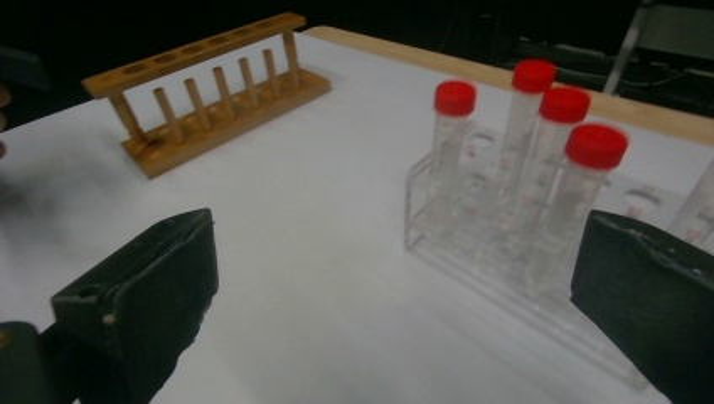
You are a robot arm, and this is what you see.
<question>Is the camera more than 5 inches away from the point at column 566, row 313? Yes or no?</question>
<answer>yes</answer>
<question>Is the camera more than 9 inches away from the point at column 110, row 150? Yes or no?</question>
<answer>yes</answer>
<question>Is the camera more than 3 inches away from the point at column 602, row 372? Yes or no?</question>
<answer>yes</answer>
